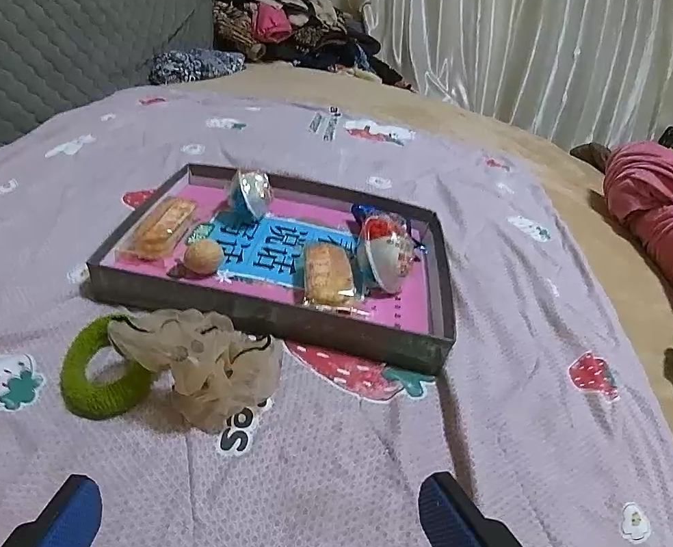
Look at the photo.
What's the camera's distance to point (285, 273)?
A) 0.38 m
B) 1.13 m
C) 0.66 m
A)
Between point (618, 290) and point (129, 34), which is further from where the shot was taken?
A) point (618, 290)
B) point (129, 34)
B)
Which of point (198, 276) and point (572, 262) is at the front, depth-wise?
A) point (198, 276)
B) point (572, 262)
A)
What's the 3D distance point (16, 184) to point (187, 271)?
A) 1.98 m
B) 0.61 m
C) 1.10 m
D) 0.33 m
D)
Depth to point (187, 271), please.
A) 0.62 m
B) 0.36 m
B)
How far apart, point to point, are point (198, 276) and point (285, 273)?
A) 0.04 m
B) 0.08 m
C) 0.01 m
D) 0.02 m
B)
